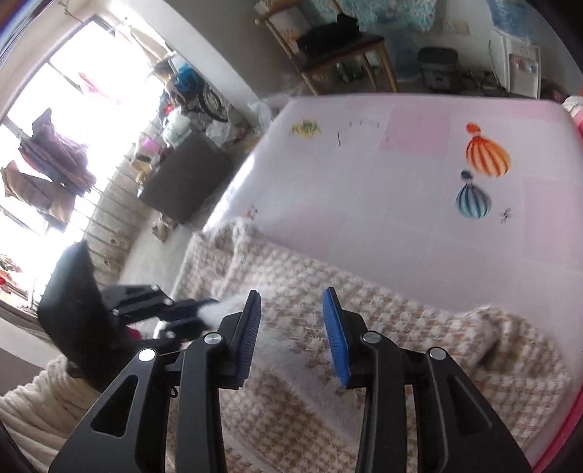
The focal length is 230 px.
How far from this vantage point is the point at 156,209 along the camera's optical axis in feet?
4.309

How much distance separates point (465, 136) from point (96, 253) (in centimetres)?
281.0

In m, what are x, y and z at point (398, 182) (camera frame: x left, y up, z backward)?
(-0.126, 0.064, -0.242)

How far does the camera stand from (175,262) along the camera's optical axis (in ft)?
4.517

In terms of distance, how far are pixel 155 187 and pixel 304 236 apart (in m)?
1.317

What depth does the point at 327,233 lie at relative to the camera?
0.263m

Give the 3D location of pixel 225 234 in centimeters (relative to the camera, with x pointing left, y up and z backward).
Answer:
(9.5, 0.3, -31.9)

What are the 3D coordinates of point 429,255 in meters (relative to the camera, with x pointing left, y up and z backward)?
(-0.133, -0.017, -0.189)

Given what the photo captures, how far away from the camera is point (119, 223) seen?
6.286 ft

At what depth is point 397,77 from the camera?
101.5 cm

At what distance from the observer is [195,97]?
149.9 centimetres

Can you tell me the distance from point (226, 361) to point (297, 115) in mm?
446

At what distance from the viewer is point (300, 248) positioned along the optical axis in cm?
27.2

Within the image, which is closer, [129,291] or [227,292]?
[129,291]

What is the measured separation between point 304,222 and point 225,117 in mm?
1821

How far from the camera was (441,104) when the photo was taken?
9.79 inches

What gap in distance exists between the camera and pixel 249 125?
62.72 inches

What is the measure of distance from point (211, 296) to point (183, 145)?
1209mm

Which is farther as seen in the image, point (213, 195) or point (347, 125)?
point (213, 195)

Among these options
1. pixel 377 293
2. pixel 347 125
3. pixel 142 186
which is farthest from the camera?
pixel 142 186

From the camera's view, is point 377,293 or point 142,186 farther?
point 142,186

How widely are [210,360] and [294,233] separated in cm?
22.9

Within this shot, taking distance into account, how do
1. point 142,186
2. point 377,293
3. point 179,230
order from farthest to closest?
point 179,230 > point 142,186 > point 377,293
